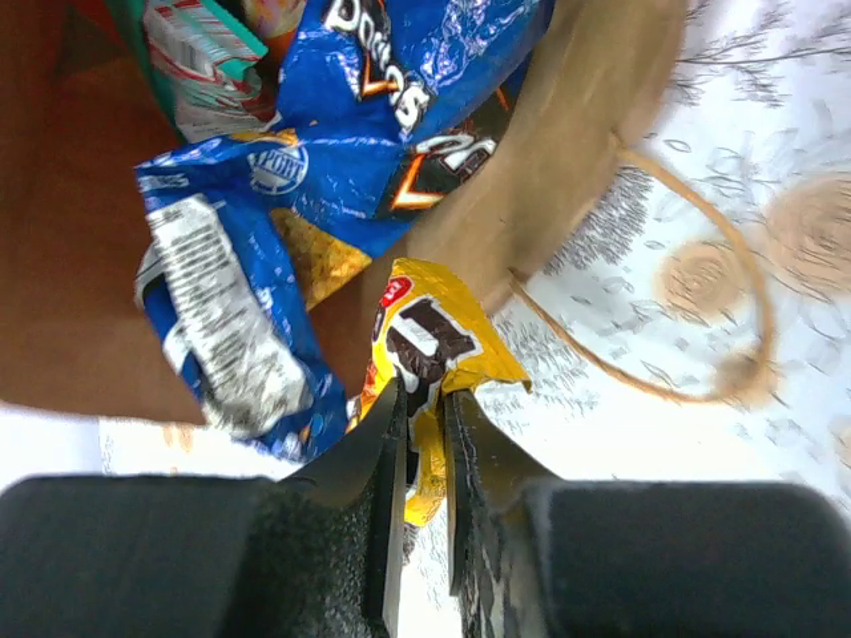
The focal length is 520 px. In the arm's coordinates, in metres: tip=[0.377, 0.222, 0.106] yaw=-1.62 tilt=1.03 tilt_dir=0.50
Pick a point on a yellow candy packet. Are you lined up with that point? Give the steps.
Yellow candy packet: at (435, 338)
Going straight down, the gripper lands at: (579, 358)
Offset right in the picture ≈ 0.012 m (as if seen from straight overhead; perspective puts the point's pixel left of the landing spot)
Offset up in the picture ≈ 0.016 m
Picture right, in the arm's axes = (cos(yaw), sin(yaw)) = (cos(-1.62), sin(-1.62)) = (-0.049, -0.999)
Picture up, in the arm's axes = (-sin(yaw), cos(yaw)) = (0.999, -0.049)
Move = offset right × picture right + offset up × picture up = 0.012 × (-0.049, -0.999) + 0.016 × (0.999, -0.049) = (0.015, -0.013) m
Goal = tip + move = (0.377, 0.222) + (0.015, -0.013) = (0.392, 0.209) m
Length of the move = √(0.015² + (-0.013)²) = 0.01985 m
Lined up (within 0.02 m)? 0.01985 < 0.02, so yes
